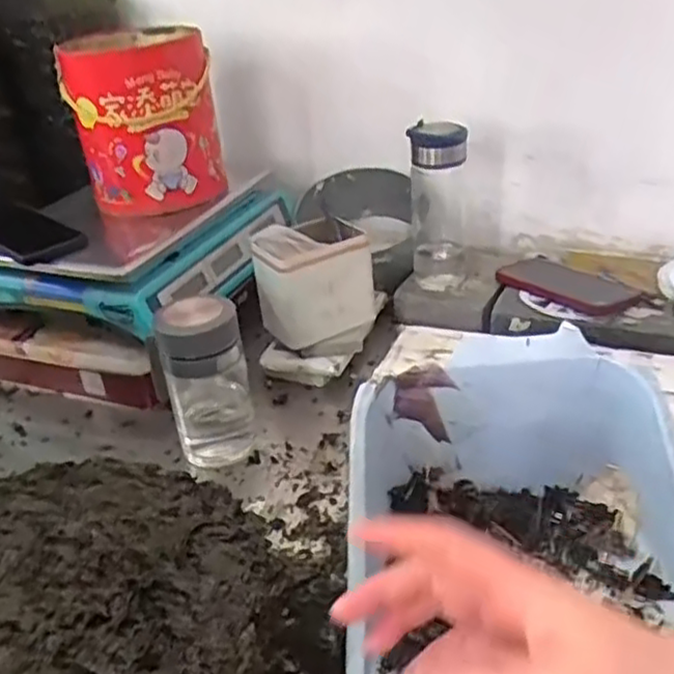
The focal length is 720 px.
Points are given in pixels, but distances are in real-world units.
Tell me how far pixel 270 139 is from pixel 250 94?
7.8cm

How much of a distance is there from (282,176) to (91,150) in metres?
0.452

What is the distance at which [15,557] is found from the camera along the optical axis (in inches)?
15.11

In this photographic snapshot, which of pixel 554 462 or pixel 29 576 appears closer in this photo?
pixel 29 576

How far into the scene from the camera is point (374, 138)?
44.82 inches

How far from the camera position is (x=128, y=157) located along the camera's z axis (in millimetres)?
838

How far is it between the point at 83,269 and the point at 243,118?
21.53 inches

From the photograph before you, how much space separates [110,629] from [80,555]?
0.192ft

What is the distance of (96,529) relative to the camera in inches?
15.83

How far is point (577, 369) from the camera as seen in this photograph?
1.901 feet

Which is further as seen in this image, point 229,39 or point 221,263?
point 229,39

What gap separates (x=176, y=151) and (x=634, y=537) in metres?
0.630

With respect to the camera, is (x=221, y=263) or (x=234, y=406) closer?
(x=234, y=406)

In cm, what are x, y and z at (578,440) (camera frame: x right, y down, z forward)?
(20.6, 8.8, 61.6)

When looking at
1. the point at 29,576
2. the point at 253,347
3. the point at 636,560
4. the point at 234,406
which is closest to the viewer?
the point at 29,576

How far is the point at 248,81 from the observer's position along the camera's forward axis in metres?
1.156

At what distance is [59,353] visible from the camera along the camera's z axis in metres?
0.834

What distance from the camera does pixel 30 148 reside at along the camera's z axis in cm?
111.0

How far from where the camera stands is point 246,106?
119.4 centimetres

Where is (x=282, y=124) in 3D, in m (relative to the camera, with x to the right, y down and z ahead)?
(-0.089, -0.346, 1.172)

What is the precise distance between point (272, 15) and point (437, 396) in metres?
0.716

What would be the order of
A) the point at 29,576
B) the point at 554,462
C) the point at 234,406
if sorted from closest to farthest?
1. the point at 29,576
2. the point at 554,462
3. the point at 234,406

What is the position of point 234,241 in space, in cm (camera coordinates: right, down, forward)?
(-13.1, -12.3, 92.1)
